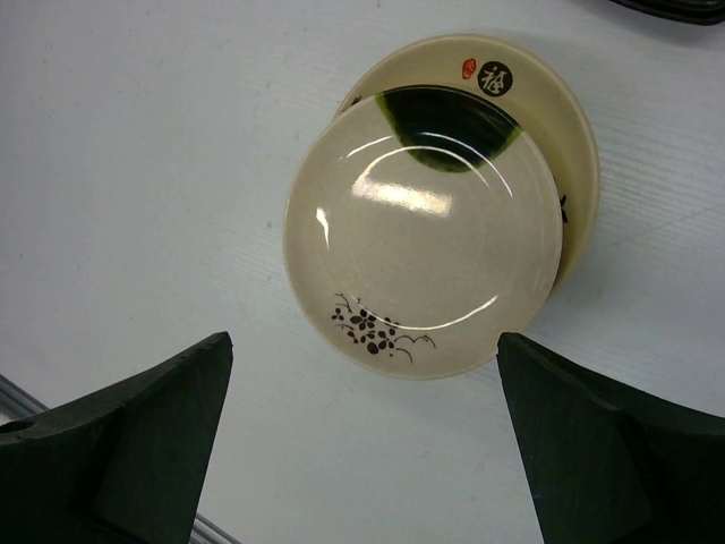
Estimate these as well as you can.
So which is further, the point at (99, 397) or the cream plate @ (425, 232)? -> The cream plate @ (425, 232).
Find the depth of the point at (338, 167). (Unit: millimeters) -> 255 millimeters.
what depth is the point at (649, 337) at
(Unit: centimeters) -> 23.0 centimeters.
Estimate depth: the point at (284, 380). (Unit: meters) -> 0.328 meters.
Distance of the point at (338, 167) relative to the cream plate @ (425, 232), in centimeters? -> 6.3 centimeters.
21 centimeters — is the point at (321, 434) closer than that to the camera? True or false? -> False.
